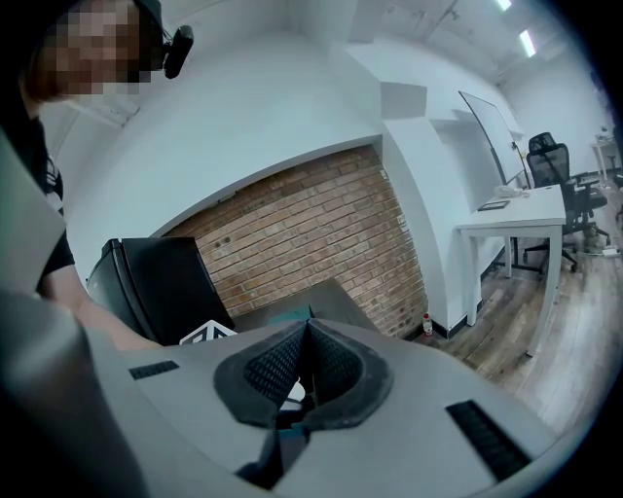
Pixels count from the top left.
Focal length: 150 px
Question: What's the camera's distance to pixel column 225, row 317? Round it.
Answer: 57 cm

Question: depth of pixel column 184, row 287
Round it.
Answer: 42 cm

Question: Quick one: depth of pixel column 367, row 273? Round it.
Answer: 85 cm

